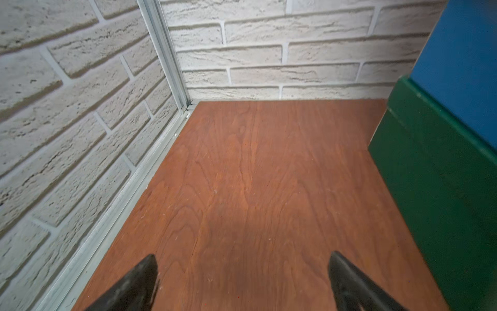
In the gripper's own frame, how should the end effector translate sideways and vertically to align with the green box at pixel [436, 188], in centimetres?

20.3 to the right and 2.2 down

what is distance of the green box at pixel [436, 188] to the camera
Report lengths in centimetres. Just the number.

18.5

